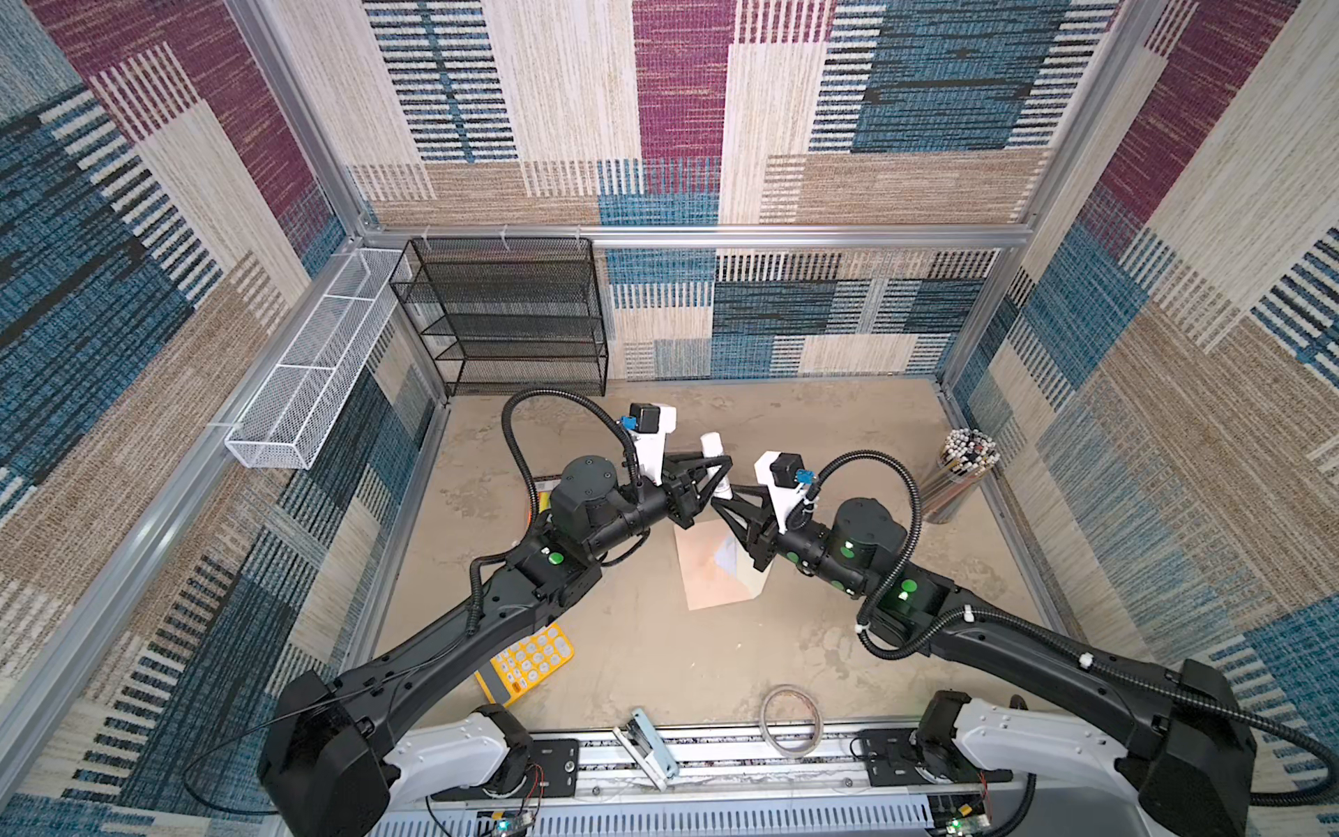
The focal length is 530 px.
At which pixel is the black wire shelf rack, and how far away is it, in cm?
(498, 312), 111.7 cm
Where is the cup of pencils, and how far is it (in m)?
(967, 455), 0.862 m
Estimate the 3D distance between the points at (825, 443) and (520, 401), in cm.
74.3
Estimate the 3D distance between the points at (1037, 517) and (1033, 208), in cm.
55.2
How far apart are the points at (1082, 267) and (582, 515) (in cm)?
88.0
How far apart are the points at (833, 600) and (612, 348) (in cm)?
68.7
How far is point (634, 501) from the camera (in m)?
0.604
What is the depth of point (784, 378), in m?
1.270
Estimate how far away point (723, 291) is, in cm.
108.3
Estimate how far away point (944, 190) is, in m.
0.920
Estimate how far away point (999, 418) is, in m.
1.084
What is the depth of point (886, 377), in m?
1.260
